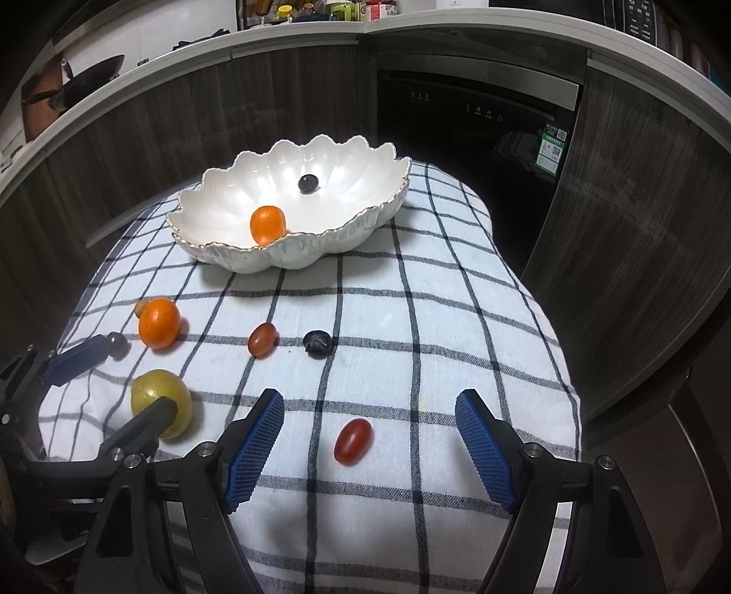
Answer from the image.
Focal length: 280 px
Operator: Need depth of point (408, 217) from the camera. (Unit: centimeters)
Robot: Roughly 32.6cm.
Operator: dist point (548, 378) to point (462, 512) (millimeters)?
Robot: Roughly 118mm in a straight line.
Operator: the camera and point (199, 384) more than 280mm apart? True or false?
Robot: false
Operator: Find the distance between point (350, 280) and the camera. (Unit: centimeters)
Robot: 25.8cm or so.
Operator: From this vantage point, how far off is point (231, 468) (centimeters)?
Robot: I'd estimate 6.6cm.
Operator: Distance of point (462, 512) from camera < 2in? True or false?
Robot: false
